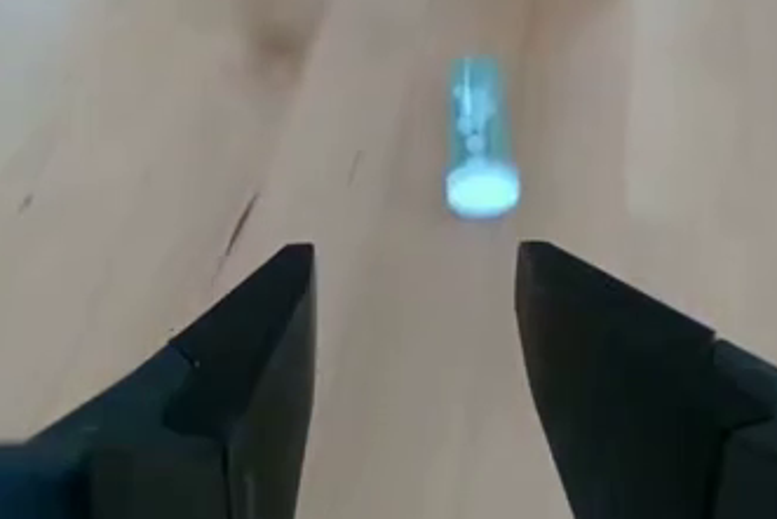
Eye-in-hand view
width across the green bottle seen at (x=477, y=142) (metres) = 0.023
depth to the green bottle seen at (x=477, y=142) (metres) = 0.295
